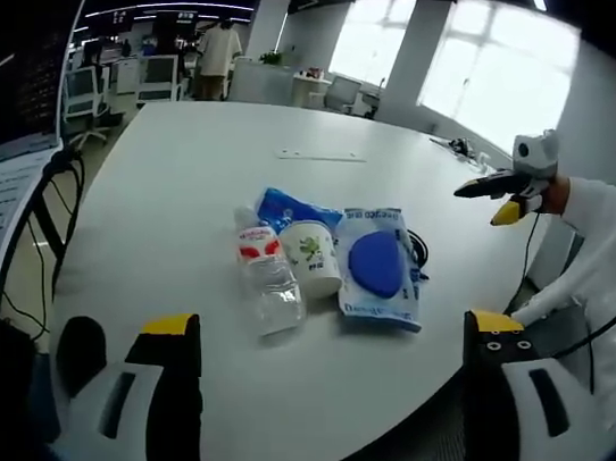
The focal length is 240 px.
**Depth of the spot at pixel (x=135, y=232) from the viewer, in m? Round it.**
0.29 meters

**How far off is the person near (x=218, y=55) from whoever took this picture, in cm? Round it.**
198 centimeters

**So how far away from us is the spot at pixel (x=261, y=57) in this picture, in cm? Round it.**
299 centimeters

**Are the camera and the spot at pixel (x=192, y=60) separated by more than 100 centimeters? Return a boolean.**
true

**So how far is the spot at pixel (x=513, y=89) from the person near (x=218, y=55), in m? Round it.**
3.19 meters

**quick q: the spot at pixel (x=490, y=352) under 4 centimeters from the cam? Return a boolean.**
false

